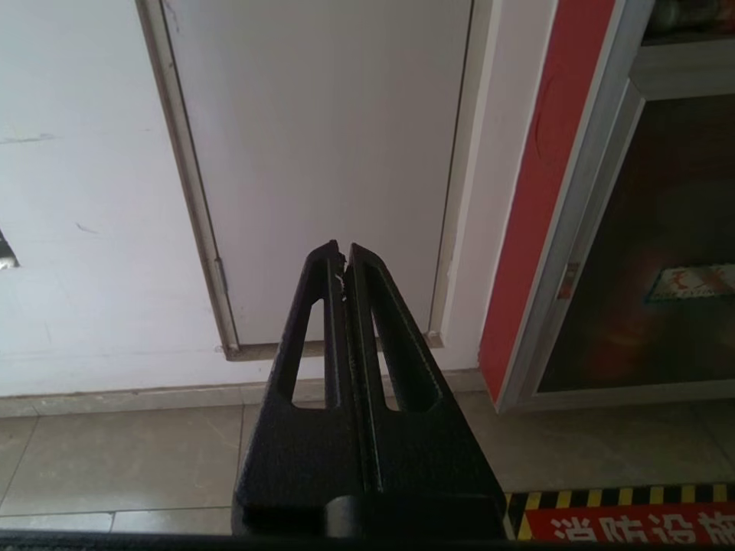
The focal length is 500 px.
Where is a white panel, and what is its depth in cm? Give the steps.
Location: (312, 153)
Endpoints: (200, 172), (449, 172)
Apparent span = 449 - 200 = 249 px
True span: about 50.7 cm
Distance from the camera = focal length * true span / apparent span = 500 * 50.7 / 249 = 101.8 cm
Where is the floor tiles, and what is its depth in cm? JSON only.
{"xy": [38, 458], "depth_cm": 136.6}
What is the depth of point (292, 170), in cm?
101.8
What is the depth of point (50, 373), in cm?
138.6
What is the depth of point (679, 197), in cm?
82.2
